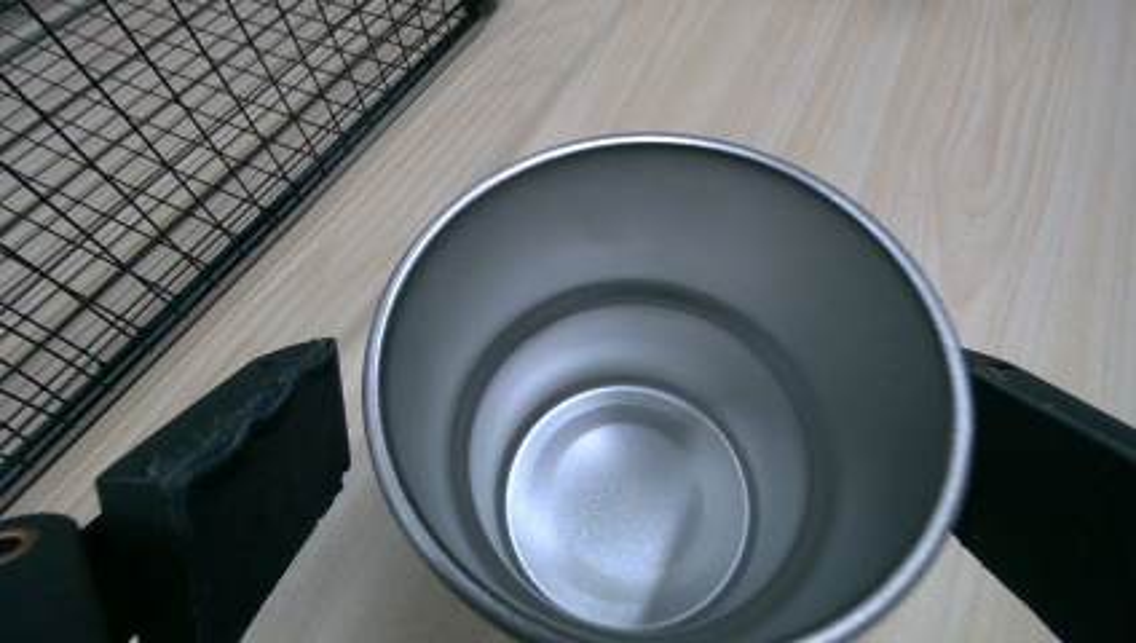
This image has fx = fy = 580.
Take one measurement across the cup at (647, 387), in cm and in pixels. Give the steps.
True size ≈ 7.0 cm
Edge pixels: (365, 387), (968, 387)
Size in pixels = 968 − 365 = 603 px
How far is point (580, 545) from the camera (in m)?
0.120
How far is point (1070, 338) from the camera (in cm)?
16.5
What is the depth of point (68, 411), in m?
0.160
